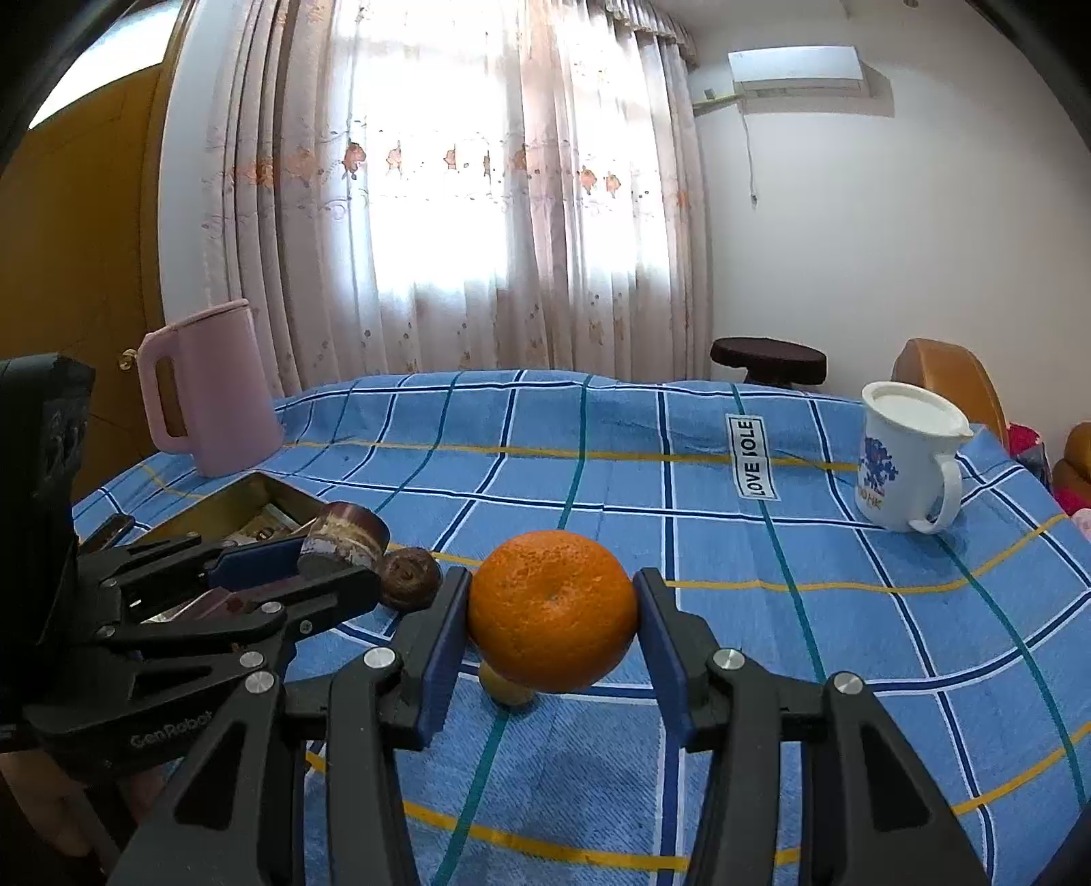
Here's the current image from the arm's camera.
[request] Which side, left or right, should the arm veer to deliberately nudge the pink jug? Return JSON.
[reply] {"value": "left"}
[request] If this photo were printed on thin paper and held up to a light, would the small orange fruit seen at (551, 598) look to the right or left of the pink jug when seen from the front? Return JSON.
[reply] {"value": "right"}
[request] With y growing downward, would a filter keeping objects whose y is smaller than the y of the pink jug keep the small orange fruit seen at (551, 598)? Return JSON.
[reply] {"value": "no"}
